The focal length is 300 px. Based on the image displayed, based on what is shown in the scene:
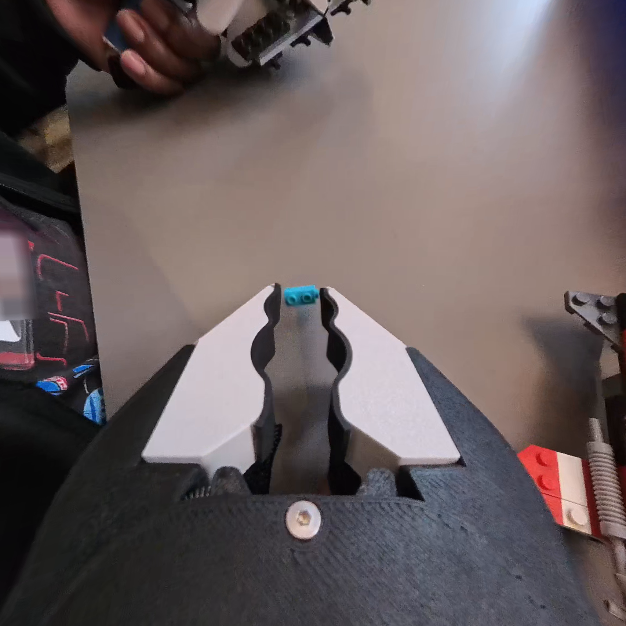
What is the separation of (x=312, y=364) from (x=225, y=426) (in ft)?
0.296

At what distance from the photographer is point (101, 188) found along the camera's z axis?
0.734 ft

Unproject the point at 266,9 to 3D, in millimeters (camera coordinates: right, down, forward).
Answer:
(-29, -185, 184)

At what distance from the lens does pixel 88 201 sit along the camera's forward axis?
8.72 inches

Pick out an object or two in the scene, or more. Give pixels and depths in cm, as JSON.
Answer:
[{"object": "small teal brick", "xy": [300, 295], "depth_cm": 15.2}]

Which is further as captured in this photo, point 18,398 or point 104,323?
point 104,323

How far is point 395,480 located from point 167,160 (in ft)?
0.825

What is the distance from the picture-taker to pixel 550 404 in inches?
5.25

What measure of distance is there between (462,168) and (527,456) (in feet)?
0.495

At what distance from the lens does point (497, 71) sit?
19.1 centimetres

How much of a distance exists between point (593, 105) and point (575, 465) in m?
0.193

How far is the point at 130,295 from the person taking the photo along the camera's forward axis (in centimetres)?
18.9

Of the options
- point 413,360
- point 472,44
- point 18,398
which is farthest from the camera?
point 472,44

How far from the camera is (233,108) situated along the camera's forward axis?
224 mm

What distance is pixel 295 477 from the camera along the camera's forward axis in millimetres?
141

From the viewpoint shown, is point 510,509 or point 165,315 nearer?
point 510,509

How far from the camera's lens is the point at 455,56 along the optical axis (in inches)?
7.90

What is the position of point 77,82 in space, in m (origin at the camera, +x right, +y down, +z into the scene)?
(-0.218, -0.211, 0.269)
